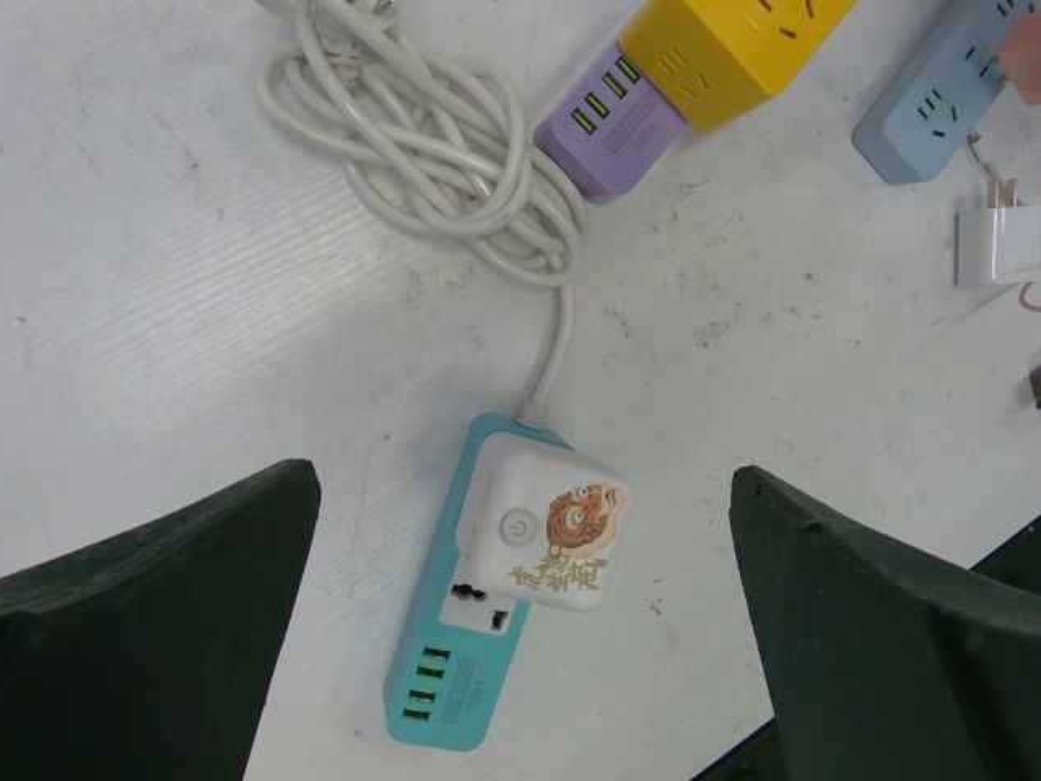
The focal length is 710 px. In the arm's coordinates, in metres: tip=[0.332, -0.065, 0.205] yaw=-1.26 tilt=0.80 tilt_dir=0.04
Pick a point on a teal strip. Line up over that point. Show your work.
Teal strip: pixel (435, 685)
Spot straight below the gripper: (429, 384)
Offset right in the image: about -0.003 m
Offset up in the image: about -0.139 m
Image right, in the arm's axes = (cos(yaw), sin(yaw)) = (cos(-1.26), sin(-1.26)) = (0.306, -0.952)
Image up, in the arm's axes = (-sin(yaw), cos(yaw)) = (0.952, 0.306)
Move = offset right * image right + offset up * image up = -0.003 * (0.306, -0.952) + (-0.139) * (0.952, 0.306) = (-0.133, -0.040) m
New position = tip + move = (0.332, -0.065) + (-0.133, -0.040) = (0.199, -0.105) m
Length of the move = sqrt((-0.133)^2 + (-0.040)^2) = 0.139 m
Lined up before the move (within 0.02 m)? 0.139 >= 0.02, so no
